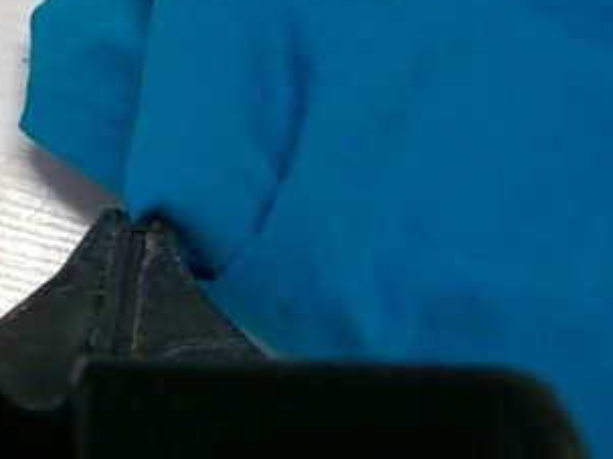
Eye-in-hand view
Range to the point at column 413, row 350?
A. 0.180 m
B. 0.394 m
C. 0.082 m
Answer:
A
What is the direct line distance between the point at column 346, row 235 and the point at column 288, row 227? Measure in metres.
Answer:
0.015 m.
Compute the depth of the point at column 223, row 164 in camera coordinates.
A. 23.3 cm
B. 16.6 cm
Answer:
B
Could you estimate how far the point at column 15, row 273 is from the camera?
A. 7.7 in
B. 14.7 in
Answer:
A
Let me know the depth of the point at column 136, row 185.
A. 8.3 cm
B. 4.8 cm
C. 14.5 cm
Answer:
C
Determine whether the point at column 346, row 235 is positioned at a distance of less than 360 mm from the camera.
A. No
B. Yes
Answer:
B
